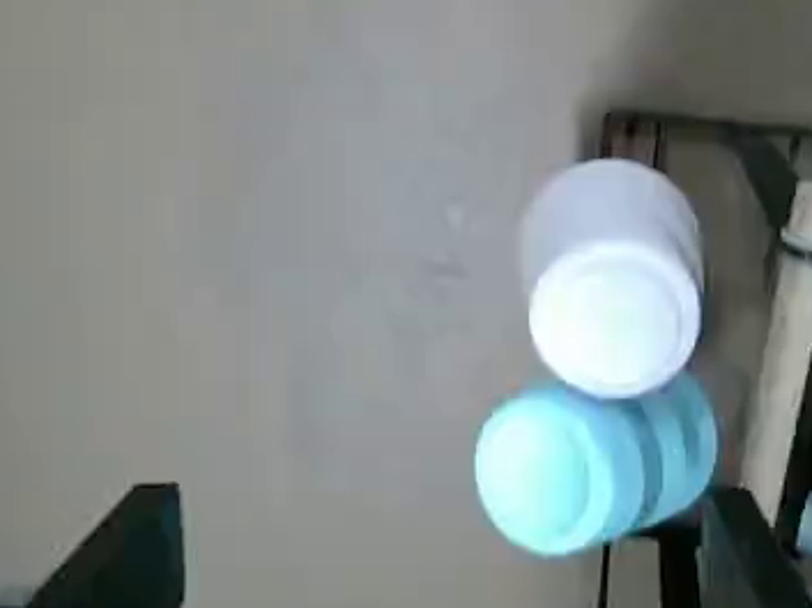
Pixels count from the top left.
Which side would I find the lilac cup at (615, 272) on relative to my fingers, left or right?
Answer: right
